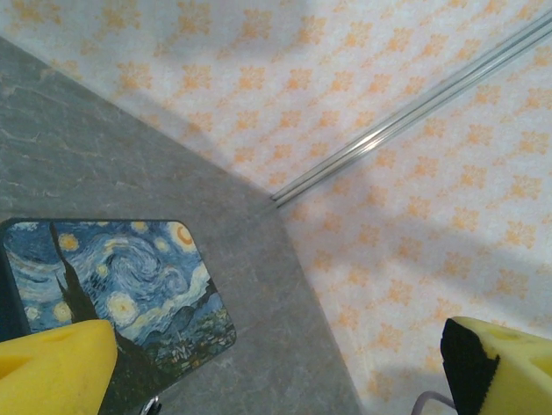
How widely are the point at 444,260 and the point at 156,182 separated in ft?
1.870

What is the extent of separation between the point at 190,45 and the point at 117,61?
108mm

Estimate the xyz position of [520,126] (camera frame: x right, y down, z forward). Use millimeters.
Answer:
(495, -164, 697)

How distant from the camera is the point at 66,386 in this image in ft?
0.247

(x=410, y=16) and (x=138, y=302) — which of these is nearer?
(x=138, y=302)

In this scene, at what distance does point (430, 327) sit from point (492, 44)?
0.607 metres

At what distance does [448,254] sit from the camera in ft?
2.284

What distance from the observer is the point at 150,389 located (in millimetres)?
213

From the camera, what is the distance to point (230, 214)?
61.9 centimetres

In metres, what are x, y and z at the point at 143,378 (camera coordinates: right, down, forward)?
(-0.083, 0.106, 0.212)

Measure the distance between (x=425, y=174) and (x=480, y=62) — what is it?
0.265 m

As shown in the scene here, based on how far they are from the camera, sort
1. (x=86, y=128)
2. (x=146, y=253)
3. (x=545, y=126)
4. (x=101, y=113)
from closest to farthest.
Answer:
1. (x=146, y=253)
2. (x=86, y=128)
3. (x=101, y=113)
4. (x=545, y=126)

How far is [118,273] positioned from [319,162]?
0.688 m

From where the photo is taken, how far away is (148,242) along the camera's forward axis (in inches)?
11.10

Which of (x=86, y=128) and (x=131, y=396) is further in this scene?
(x=86, y=128)

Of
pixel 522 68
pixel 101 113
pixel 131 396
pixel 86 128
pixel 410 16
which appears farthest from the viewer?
pixel 522 68

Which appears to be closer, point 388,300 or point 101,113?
point 101,113

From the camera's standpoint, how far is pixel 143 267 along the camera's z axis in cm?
26.2

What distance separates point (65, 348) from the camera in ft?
0.248

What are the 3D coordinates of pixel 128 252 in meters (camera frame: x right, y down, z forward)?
(-0.111, 0.034, 0.257)

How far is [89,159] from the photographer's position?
1.276ft

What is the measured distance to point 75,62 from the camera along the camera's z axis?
46.4 cm

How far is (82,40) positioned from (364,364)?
29.36 inches
